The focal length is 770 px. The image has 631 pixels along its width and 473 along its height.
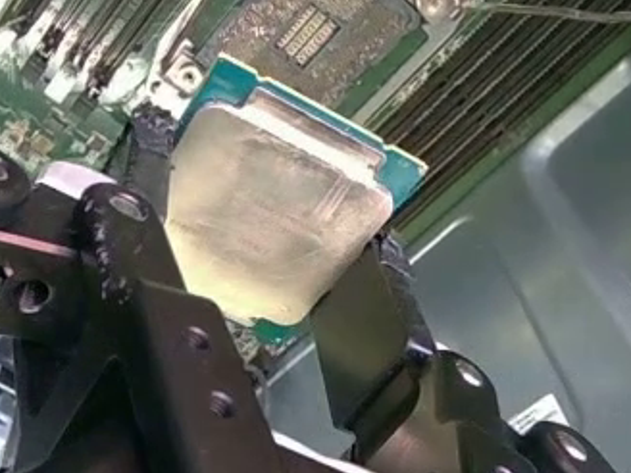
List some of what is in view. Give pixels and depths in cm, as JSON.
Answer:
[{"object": "cpu", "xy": [268, 216], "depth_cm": 14.4}, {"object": "thin metal lever", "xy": [556, 8], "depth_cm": 26.7}]

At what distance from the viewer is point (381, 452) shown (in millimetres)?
117

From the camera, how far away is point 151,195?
0.120 metres

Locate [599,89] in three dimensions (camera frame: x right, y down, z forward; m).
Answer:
(0.099, -0.052, 0.286)

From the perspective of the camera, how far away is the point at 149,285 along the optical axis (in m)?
0.090

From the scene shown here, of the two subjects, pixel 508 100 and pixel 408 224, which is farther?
pixel 408 224

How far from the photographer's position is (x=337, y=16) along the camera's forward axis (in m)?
0.259

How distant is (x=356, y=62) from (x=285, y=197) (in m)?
0.139

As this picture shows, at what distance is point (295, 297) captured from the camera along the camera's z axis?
0.512 feet

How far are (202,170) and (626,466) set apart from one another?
0.126 metres

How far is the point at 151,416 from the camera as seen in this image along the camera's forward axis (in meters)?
0.074

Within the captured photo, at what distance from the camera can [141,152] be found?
12.9 cm

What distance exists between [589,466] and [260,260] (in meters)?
0.067

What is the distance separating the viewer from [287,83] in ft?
0.887

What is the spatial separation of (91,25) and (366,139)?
14.7 cm

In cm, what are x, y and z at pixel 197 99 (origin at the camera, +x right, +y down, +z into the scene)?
(-2.0, -2.4, 13.1)

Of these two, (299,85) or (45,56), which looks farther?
(299,85)

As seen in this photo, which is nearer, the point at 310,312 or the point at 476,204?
the point at 310,312
